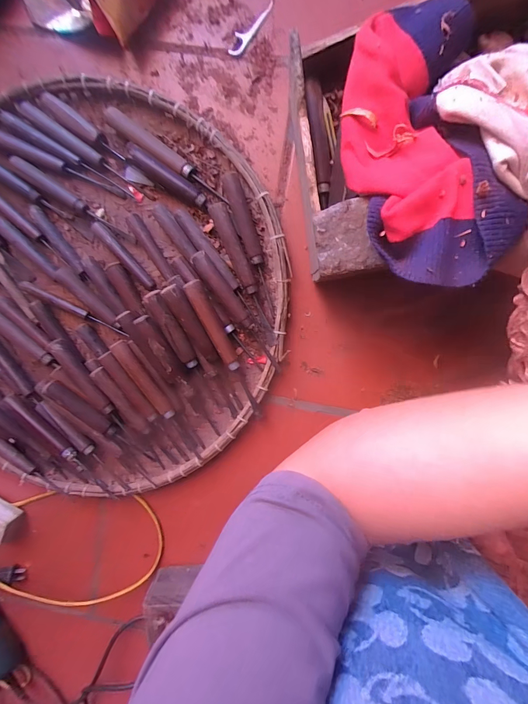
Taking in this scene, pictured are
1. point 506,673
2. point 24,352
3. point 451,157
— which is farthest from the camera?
point 24,352

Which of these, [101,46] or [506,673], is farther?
[101,46]

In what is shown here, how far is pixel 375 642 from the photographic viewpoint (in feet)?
0.495

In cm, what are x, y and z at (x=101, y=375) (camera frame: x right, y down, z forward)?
(-20.4, 3.0, 41.6)

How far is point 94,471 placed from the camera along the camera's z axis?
1.520 feet

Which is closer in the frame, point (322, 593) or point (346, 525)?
point (322, 593)

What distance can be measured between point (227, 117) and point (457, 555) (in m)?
0.474

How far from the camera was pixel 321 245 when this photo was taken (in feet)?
0.943

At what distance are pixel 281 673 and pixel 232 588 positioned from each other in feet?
0.115

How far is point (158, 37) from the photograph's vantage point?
38.5 cm

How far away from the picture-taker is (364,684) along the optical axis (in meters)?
0.135

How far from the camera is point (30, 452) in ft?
1.520

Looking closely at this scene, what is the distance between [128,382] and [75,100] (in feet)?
1.138

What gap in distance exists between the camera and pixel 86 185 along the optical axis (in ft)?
1.358

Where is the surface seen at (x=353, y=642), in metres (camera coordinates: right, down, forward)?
(0.042, 0.136, 0.154)

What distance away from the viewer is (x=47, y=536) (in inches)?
19.33

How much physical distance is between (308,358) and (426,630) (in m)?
0.311

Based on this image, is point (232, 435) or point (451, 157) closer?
point (451, 157)

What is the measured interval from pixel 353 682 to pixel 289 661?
0.111ft

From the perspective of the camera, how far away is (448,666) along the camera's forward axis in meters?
0.133

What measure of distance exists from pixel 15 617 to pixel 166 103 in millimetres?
779

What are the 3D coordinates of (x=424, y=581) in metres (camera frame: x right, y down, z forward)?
(0.097, 0.139, 0.200)

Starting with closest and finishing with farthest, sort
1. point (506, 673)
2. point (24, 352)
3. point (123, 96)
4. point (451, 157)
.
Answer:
point (506, 673), point (451, 157), point (123, 96), point (24, 352)
